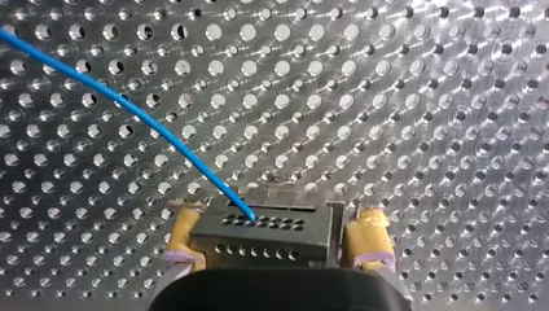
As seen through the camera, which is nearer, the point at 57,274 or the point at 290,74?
the point at 290,74

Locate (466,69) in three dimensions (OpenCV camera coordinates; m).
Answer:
(0.116, -0.059, 0.239)

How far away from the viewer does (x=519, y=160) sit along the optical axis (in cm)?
26.1

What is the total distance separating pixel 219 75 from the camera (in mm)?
239

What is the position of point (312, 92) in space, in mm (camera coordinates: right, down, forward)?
(23, -46, 243)

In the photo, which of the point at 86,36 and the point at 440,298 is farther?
the point at 440,298

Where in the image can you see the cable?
(130, 108)

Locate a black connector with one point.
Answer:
(259, 236)

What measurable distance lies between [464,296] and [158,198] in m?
0.242

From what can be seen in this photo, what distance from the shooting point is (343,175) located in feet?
0.869

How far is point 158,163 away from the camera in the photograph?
10.31 inches

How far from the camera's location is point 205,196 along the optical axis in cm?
27.1

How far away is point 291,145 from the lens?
257 mm

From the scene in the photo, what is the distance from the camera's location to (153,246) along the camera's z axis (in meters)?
0.286

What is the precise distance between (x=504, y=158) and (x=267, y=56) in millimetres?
171

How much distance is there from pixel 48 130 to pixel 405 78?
22.9cm

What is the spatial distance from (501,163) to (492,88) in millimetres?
53

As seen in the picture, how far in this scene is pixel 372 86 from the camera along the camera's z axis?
242 mm
